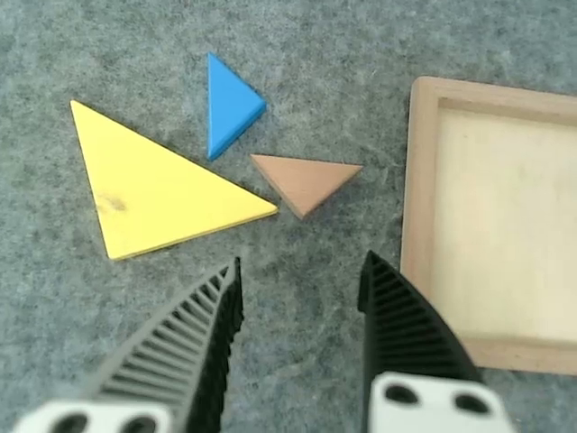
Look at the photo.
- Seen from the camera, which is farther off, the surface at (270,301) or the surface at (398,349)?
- The surface at (270,301).
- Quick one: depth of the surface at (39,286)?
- 15.5 centimetres.
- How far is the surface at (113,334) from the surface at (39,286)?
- 3.4 centimetres.
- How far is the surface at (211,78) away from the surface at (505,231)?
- 13.3 centimetres.
